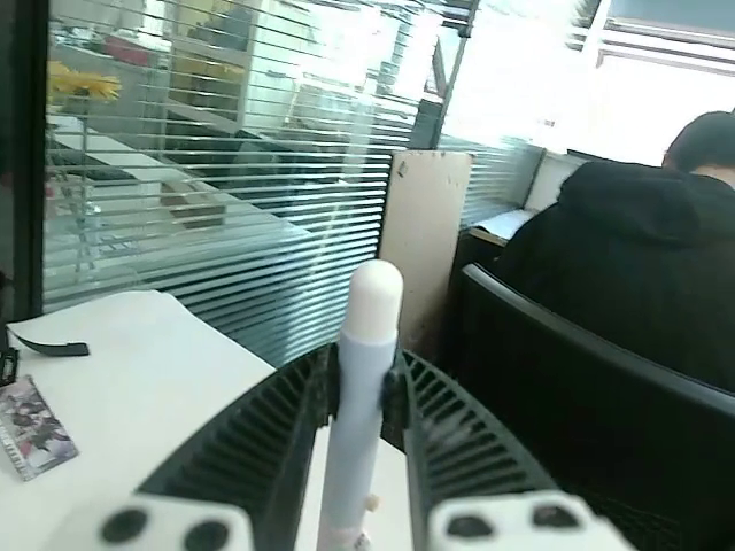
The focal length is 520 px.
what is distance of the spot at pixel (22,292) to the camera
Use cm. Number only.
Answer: 63.5
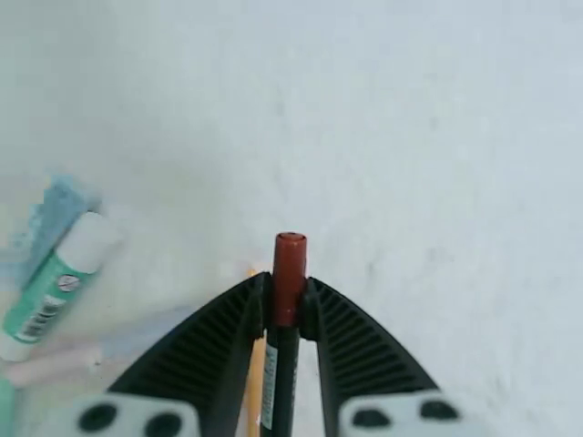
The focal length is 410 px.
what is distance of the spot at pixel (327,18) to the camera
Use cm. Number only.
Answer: 16.8
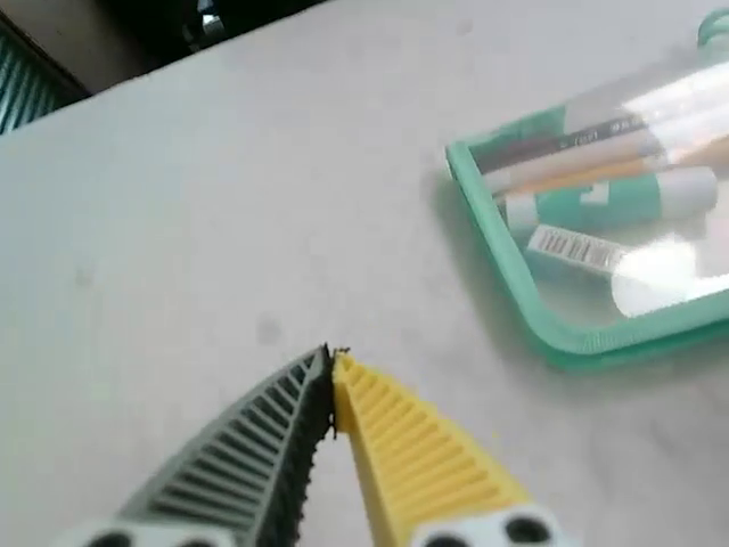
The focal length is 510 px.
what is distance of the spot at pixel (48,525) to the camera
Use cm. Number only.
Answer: 22.8
